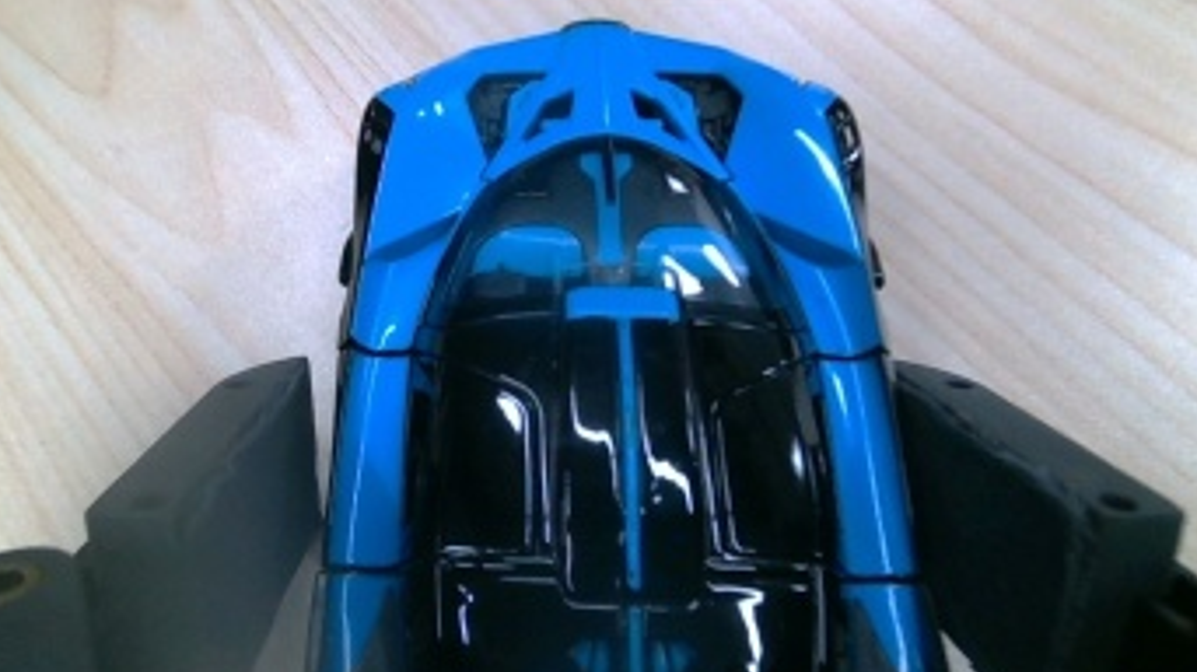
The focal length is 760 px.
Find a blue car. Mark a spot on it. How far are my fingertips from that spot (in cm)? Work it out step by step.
Where the fingertips would meet: at (576, 400), depth ≈ 11.2 cm
Blue car: at (624, 593), depth ≈ 6.7 cm
Forward = object depth - fingertip depth = 6.7 - 11.2 = -4.5 cm
Right of the fingertips ≈ 0.1 cm
Down from the fingertips ≈ 1.4 cm
Straight-line distance = √(forward² + right² + down²) = √((-4.5)² + 0.1² + 1.4²) = 4.7 cm
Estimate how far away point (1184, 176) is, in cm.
12.3
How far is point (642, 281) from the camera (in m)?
0.076
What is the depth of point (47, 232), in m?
0.127
